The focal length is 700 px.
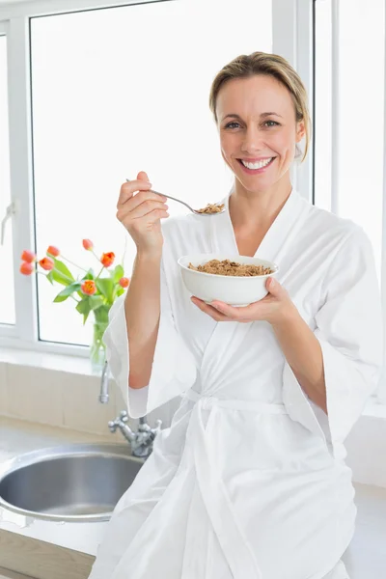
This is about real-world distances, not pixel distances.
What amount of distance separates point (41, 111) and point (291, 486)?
179 centimetres

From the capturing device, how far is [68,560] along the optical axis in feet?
5.11

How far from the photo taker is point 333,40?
1.92 meters

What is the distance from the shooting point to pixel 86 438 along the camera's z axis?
2252 mm

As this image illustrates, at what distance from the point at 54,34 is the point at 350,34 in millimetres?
1152

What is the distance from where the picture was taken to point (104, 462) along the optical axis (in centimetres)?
213

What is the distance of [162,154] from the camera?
7.77ft

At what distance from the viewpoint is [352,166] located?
196 cm

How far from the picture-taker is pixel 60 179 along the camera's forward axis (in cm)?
260

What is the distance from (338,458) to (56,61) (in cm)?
181

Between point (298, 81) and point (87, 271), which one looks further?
point (87, 271)

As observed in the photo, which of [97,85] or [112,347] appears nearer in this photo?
[112,347]

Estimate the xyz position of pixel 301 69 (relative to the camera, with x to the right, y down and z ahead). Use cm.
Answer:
(31, -62, 197)

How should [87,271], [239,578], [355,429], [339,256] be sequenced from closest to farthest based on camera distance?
[239,578], [339,256], [355,429], [87,271]

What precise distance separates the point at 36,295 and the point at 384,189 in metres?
1.40

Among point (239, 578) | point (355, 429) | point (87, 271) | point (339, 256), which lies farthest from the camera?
point (87, 271)

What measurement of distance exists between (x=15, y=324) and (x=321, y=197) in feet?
4.35

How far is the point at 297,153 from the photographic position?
1.56m

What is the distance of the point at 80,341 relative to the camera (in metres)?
2.62

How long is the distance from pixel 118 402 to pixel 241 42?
1.19 metres

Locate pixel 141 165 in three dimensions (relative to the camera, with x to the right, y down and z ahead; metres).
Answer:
(-0.18, -0.43, 2.43)

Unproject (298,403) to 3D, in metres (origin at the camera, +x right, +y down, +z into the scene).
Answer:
(0.21, 0.22, 1.36)

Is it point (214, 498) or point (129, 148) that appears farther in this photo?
point (129, 148)
